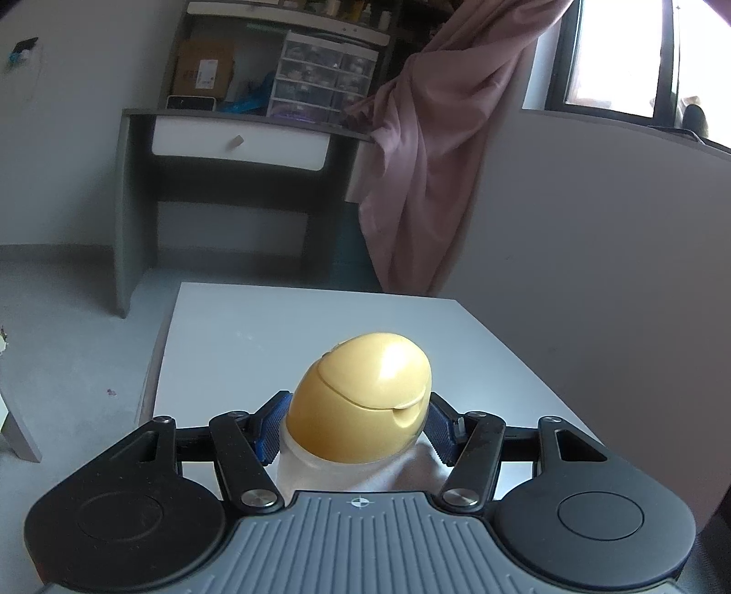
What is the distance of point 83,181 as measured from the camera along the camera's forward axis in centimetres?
109.3

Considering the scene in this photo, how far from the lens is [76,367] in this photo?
769 mm

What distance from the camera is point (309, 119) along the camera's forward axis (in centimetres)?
113.6

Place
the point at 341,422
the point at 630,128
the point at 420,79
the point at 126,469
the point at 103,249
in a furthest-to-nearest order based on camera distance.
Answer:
1. the point at 103,249
2. the point at 420,79
3. the point at 630,128
4. the point at 341,422
5. the point at 126,469

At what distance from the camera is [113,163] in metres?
1.119

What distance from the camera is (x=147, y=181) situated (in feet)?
3.468

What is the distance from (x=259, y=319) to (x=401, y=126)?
940 millimetres

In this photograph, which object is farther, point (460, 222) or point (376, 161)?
point (460, 222)

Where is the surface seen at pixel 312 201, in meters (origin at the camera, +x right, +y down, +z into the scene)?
(-0.225, -0.524, 1.460)

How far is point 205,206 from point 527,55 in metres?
1.420

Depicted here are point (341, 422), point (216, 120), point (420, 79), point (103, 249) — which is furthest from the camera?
point (103, 249)

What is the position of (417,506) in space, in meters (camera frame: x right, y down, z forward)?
(0.010, 0.036, 0.058)

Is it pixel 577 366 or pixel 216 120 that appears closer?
pixel 577 366

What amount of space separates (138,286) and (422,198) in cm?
118.7

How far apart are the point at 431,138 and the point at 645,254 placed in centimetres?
75.5

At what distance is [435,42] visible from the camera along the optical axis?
93.4 cm

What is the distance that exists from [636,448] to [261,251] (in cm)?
160.8

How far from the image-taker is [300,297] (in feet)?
1.411

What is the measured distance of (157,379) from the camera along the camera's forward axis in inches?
9.91

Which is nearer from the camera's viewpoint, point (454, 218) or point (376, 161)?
point (376, 161)

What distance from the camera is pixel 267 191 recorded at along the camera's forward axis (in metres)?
1.430

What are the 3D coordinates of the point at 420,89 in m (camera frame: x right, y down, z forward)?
(0.196, -0.793, 0.984)

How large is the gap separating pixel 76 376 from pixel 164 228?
854 millimetres
